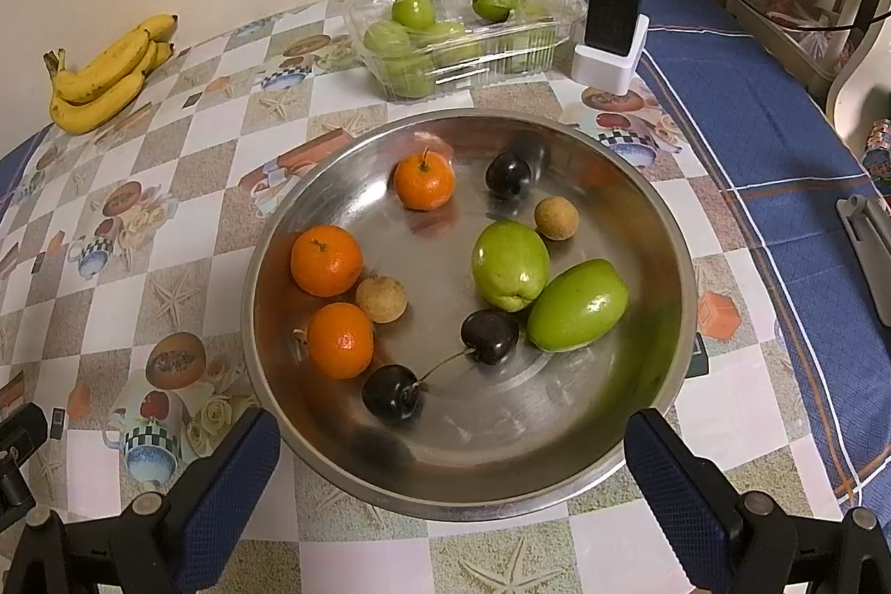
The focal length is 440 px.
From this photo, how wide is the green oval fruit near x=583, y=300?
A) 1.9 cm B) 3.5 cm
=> B
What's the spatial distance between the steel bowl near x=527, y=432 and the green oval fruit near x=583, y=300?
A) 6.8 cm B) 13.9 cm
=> A
